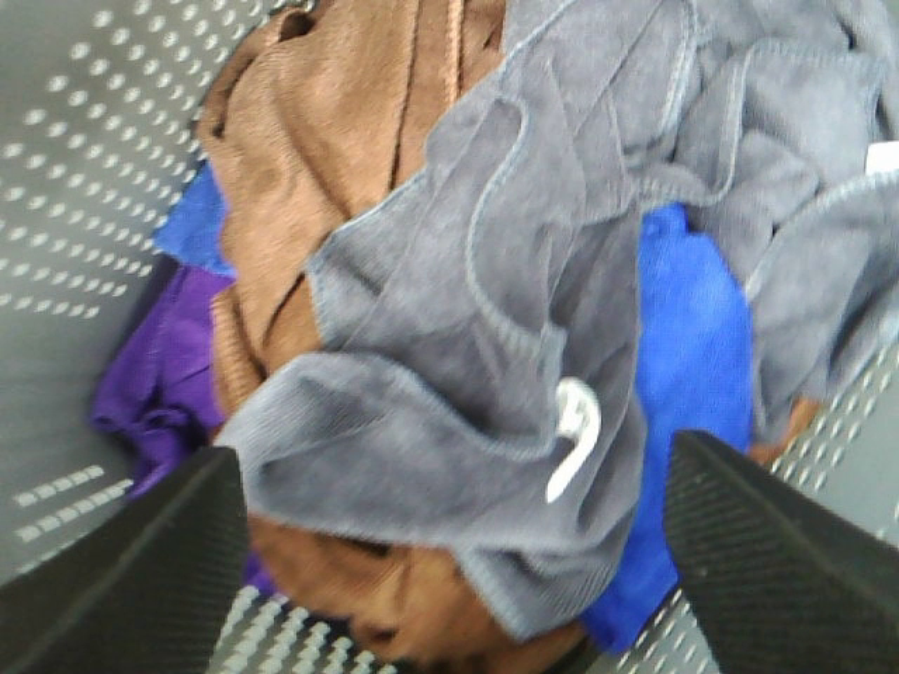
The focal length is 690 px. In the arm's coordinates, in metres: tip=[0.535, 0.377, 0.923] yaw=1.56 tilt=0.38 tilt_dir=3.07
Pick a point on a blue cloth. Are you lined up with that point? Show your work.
Blue cloth: at (694, 358)
Going straight down, the gripper lands at: (431, 407)
Gap right in the image ≈ 0.096 m
Gap up in the image ≈ 0.016 m
Image right, in the arm's axes = (cos(yaw), sin(yaw)) = (cos(1.56), sin(1.56)) = (0.011, 1.000)
Image up, in the arm's axes = (-sin(yaw), cos(yaw)) = (-1.000, 0.011)
Move = gap right · image right + gap up · image up = 0.096 · (0.011, 1.000) + 0.016 · (-1.000, 0.011) = (-0.015, 0.096) m
New position = tip + move = (0.535, 0.377) + (-0.015, 0.096) = (0.520, 0.473) m
Length of the move = √((-0.015)² + 0.096²) = 0.097 m
Lined up (within 0.02 m)? 0.097 ≥ 0.02, so no
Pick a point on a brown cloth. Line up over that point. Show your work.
Brown cloth: at (326, 104)
Going straight down, the gripper lands at: (431, 407)
Gap right in the image ≈ -0.039 m
Gap up in the image ≈ 0.106 m
Image right, in the arm's axes = (cos(yaw), sin(yaw)) = (cos(1.56), sin(1.56)) = (0.011, 1.000)
Image up, in the arm's axes = (-sin(yaw), cos(yaw)) = (-1.000, 0.011)
Move = gap right · image right + gap up · image up = -0.039 · (0.011, 1.000) + 0.106 · (-1.000, 0.011) = (-0.106, -0.038) m
New position = tip + move = (0.535, 0.377) + (-0.106, -0.038) = (0.429, 0.339) m
Length of the move = √((-0.106)² + (-0.038)²) = 0.113 m
Lined up already (within 0.02 m)? 0.113 ≥ 0.02, so no
